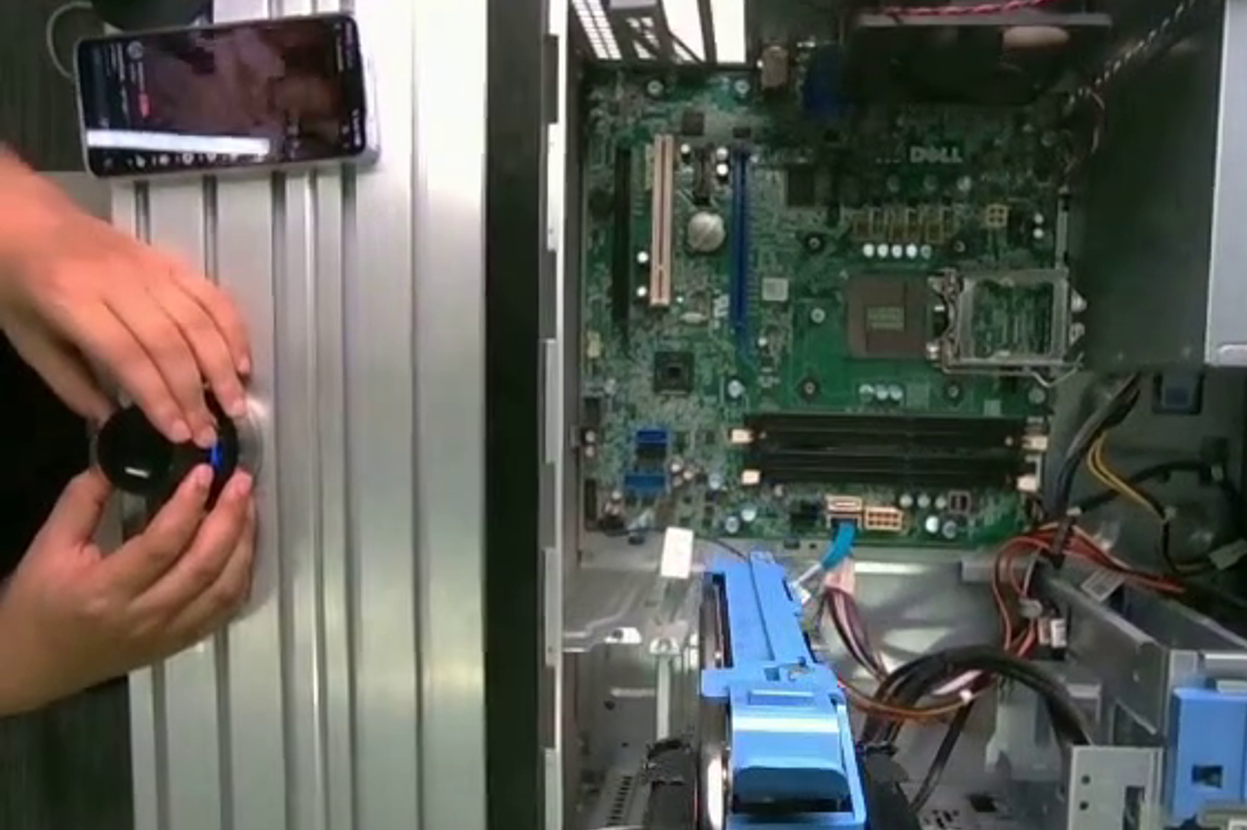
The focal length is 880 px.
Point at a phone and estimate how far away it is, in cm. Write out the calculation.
Position in the image: (226, 87)
Edge pixels: (77, 111), (366, 84)
Apparent span = sqrt((366 - 77)^2 + (111 - 84)^2) = 290 px
Real span: about 16.5 cm
Depth = focal length * real span / apparent span = 880 * 16.5 / 290 = 50.1 cm
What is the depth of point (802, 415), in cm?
45.8
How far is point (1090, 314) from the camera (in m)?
0.42
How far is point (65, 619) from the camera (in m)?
0.45
